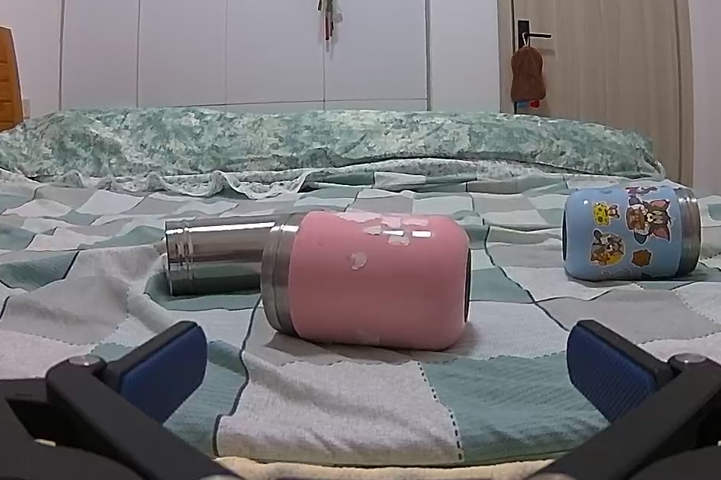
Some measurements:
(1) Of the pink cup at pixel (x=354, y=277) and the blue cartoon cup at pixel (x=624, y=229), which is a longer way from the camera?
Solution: the blue cartoon cup
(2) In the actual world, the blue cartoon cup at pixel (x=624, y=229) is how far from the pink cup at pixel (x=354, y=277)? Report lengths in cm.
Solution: about 25.0 centimetres
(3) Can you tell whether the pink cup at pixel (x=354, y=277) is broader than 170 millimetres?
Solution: no
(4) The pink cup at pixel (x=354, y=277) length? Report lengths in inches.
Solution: about 4.7 inches
